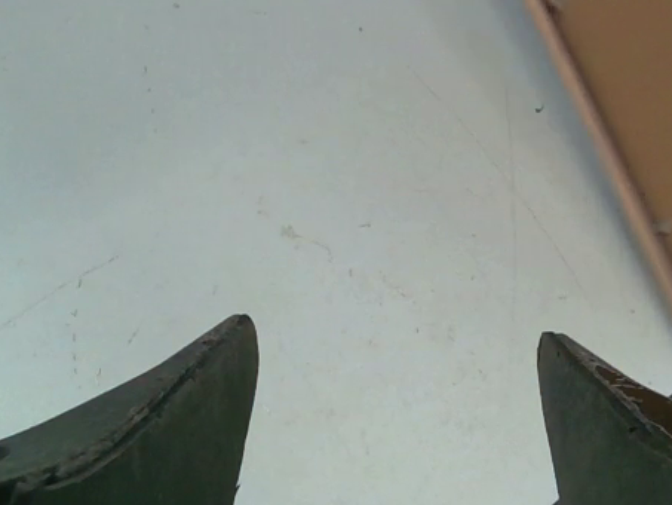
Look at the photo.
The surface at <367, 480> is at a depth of 422 mm.
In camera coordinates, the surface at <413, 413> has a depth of 440 mm.
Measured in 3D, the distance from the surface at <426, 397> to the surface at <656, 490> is 377 mm.
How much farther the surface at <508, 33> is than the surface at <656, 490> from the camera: 463 mm.
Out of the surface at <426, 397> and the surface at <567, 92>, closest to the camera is the surface at <426, 397>.
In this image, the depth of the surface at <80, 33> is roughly 467 mm.
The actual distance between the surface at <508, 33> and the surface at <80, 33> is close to 334 mm.
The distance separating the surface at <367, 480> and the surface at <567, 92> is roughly 358 mm.
